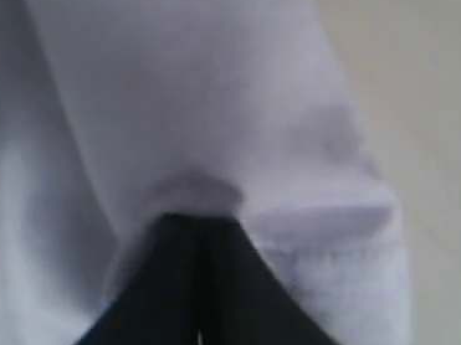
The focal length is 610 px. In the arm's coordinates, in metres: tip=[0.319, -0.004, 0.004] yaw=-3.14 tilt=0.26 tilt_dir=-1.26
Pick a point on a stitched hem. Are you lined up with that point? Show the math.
Stitched hem: pixel (349, 266)
Spot straight below the gripper: (202, 212)
Offset right in the picture ≈ 0.034 m
Offset up in the picture ≈ -0.010 m
Picture right, in the arm's axes = (cos(yaw), sin(yaw)) = (cos(-3.14), sin(-3.14)) = (-1.000, -0.002)
Picture up, in the arm's axes = (-sin(yaw), cos(yaw)) = (0.002, -1.000)
Move = offset right · picture right + offset up · picture up = 0.034 · (-1.000, -0.002) + (-0.010) · (0.002, -1.000) = (-0.034, 0.010) m
New position = tip + move = (0.319, -0.004) + (-0.034, 0.010) = (0.285, 0.006) m
Length of the move = √((-0.034)² + 0.010²) = 0.035 m
Lined up (within 0.02 m)? 0.035 ≥ 0.02, so no
